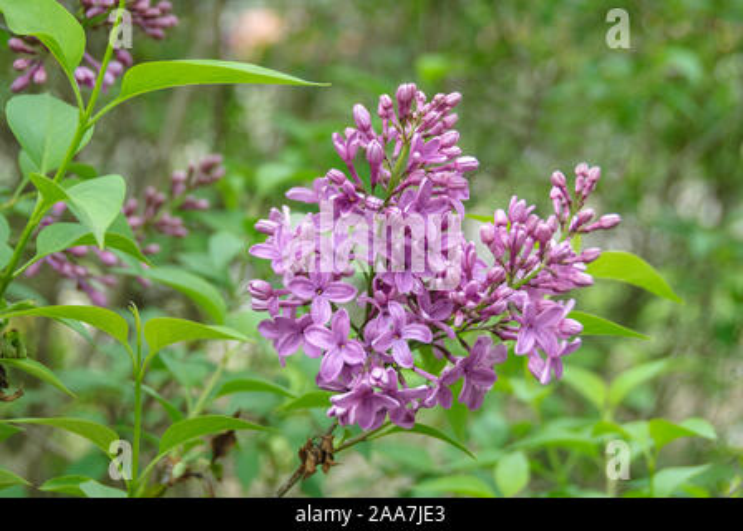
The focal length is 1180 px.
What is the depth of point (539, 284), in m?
0.409
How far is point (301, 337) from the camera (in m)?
0.403
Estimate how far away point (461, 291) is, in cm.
39.6
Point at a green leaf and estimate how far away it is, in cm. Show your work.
Position in the image: (198, 77)
Edges: (125, 78), (320, 83)
Span in the image = √((320 - 125)² + (83 - 78)²) = 195 px
Real span ≈ 6.5 cm
Depth = focal length × real span / span in the image = 1180 × 6.5 / 195 = 39.3 cm
